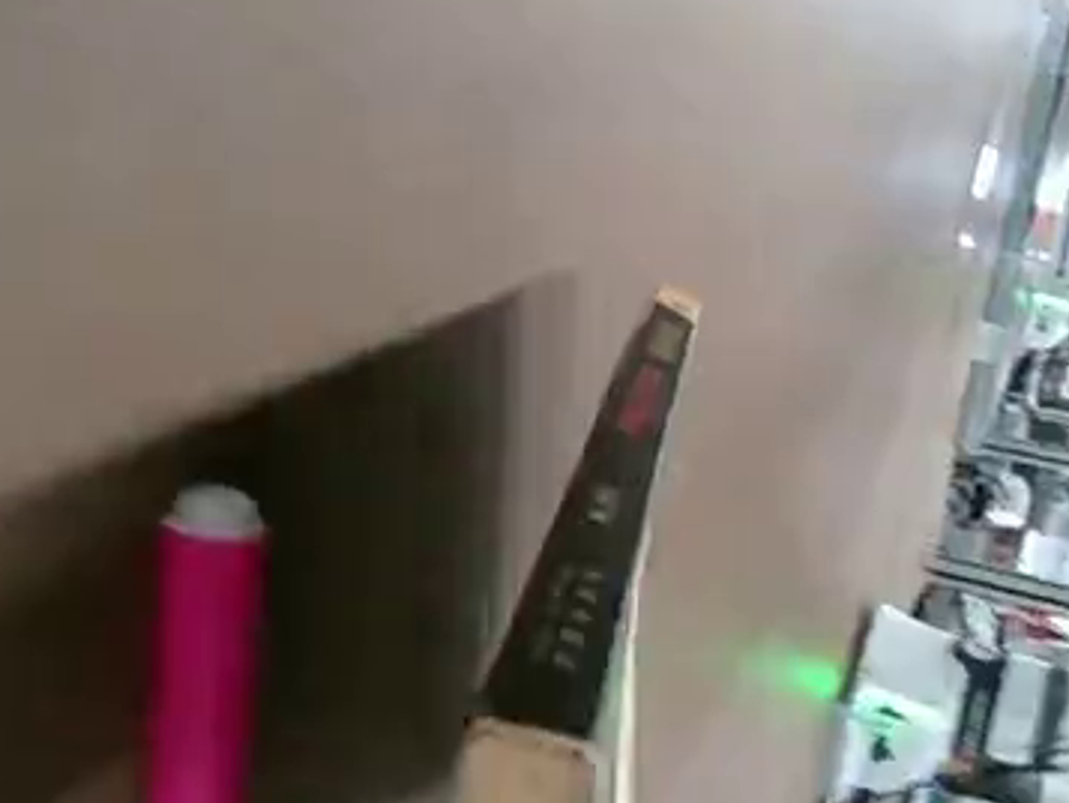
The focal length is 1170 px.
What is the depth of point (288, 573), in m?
0.231
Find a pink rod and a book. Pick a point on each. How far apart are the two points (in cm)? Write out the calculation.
Pink rod: at (205, 744), depth ≈ 20.2 cm
Book: at (564, 648), depth ≈ 12.2 cm
Difference in the image plane ≈ 7.1 cm
Depth difference = 20.2 − 12.2 = 8.0 cm
Total distance = √(difference in the image plane² + depth difference²) = √(7.1² + 8.0²) = 10.7 cm
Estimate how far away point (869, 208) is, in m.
0.712
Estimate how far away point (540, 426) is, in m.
0.328
